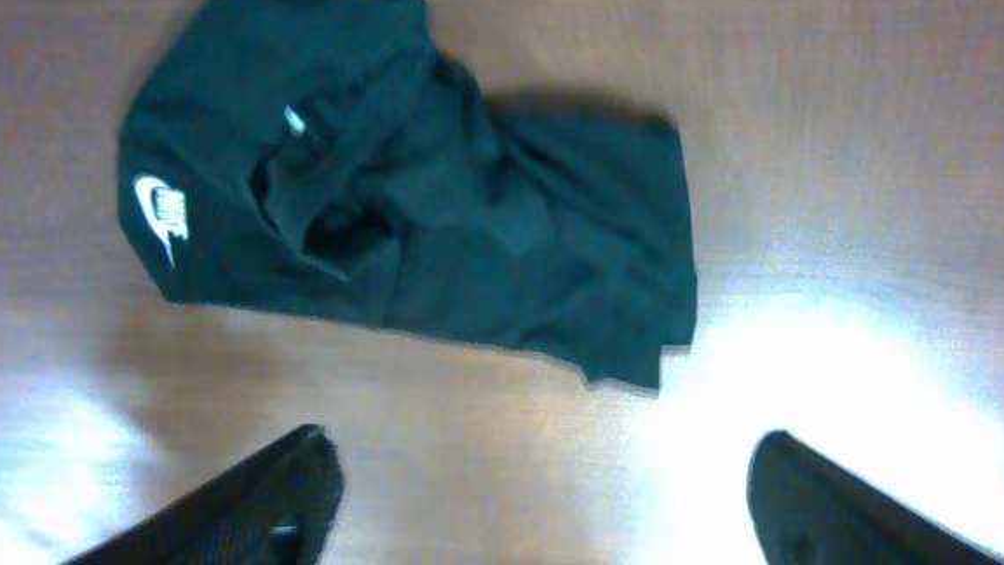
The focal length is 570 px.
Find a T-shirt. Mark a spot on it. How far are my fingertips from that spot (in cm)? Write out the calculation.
Where the fingertips would meet: pixel (541, 456), depth ~ 9.5 cm
T-shirt: pixel (426, 199), depth ~ 30.4 cm
Ahead = object depth - fingertip depth = 30.4 - 9.5 = 20.9 cm
Right of the fingertips ~ -6.2 cm
Down from the fingertips ~ -6.1 cm
Distance = sqrt(ahead**2 + right**2 + down**2) = sqrt(20.9**2 + (-6.2)**2 + (-6.1)**2) = 22.6 cm
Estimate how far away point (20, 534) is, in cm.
39.5
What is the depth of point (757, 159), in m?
0.317
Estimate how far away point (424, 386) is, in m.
0.355
